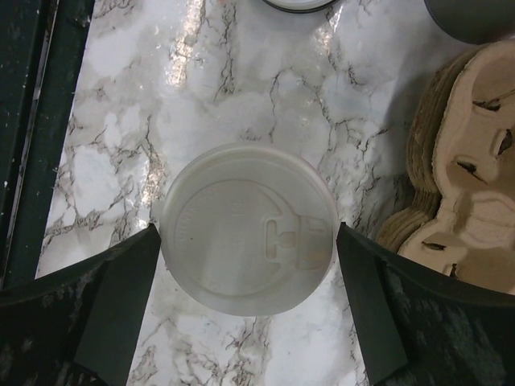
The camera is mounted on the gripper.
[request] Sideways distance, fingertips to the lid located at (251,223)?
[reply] right 0.002 m
